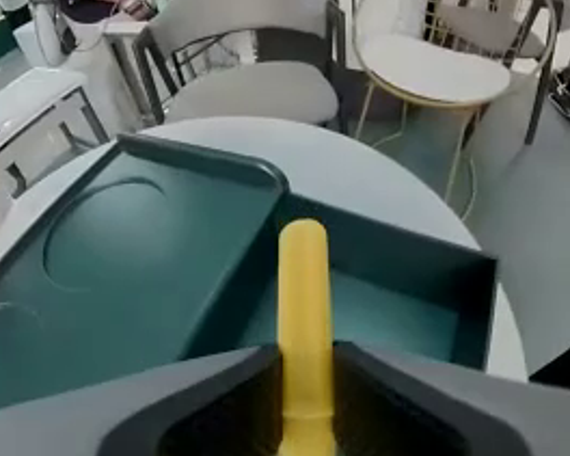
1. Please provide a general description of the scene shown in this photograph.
A gripper holding a yellow, rod-like object is positioned over a round white table. On the table are a dark green open box and a flat dark green piece resembling a lid or tray. Chairs and a smaller round table with a light top stand in the background.
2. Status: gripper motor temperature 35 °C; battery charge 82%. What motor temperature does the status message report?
35 °C
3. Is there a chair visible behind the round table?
Yes, a chair is visible behind the table.
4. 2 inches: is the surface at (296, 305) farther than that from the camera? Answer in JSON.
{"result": true}
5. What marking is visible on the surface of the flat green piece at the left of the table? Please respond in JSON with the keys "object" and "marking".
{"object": "flat green piece", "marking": "curved, circular outline"}
